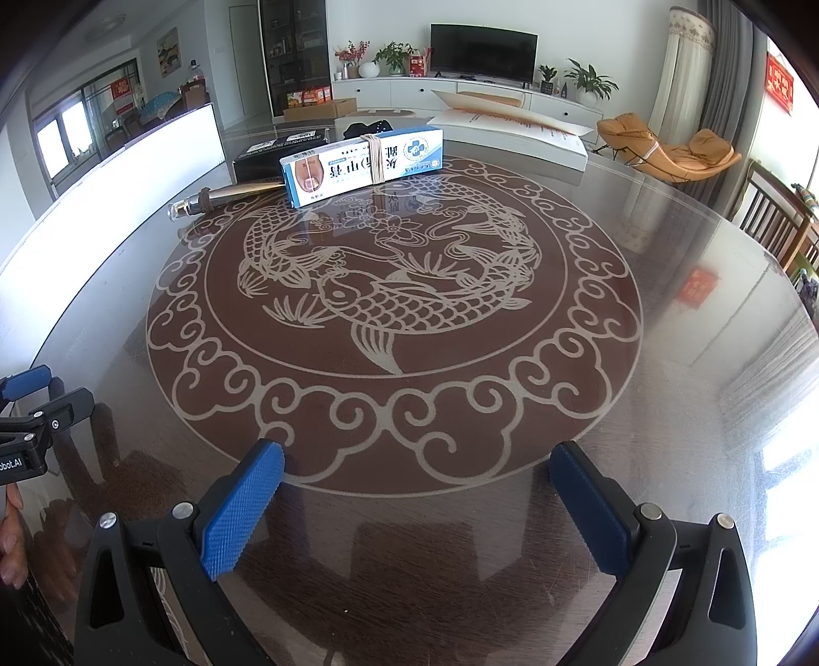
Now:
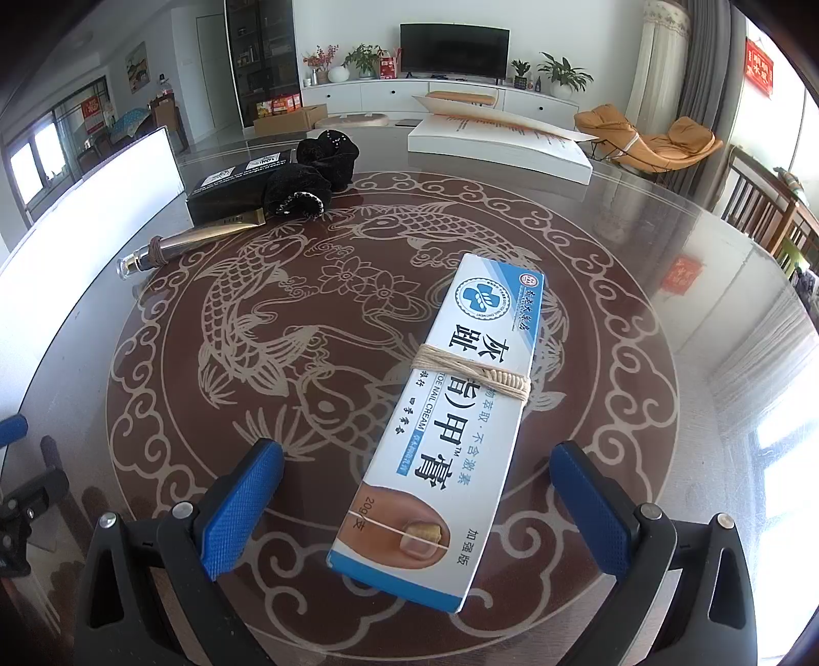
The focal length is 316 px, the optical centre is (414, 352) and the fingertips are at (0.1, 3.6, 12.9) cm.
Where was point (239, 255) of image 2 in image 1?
[278, 204]
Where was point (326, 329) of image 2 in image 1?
[345, 248]
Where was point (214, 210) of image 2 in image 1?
[256, 172]
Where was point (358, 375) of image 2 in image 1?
[366, 276]
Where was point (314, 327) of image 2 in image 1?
[336, 247]
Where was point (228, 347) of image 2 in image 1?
[265, 260]
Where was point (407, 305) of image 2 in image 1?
[410, 236]
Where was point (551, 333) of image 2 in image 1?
[524, 262]
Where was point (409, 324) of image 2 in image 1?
[410, 247]
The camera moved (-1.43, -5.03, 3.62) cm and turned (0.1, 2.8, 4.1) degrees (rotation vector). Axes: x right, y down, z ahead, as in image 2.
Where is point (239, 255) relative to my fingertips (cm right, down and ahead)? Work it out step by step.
Same point in image 1: (278, 204)
Lens distortion: too large to triangulate
Depth ≈ 19.3 cm
Right of the camera ≈ -12.6 cm
Down from the camera ≈ -6.9 cm
Offset = (right, down, depth) − fingertips = (-12.6, -6.9, 19.3) − (0.1, 3.6, 12.9) = (-12.7, -10.5, 6.4) cm
Between the fingers? no
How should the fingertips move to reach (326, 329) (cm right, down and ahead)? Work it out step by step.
Same point in image 1: (345, 248)
Lens distortion: too large to triangulate
Depth ≈ 15.1 cm
Right of the camera = (x − centre x) × depth / focal length = (326 − 414) × 15.1 / 316 = -4.2 cm
Down from the camera = (y − centre y) × depth / focal length = (329 − 352) × 15.1 / 316 = -1.1 cm
Offset = (right, down, depth) − fingertips = (-4.2, -1.1, 15.1) − (0.1, 3.6, 12.9) = (-4.3, -4.7, 2.2) cm
Between the fingers? no
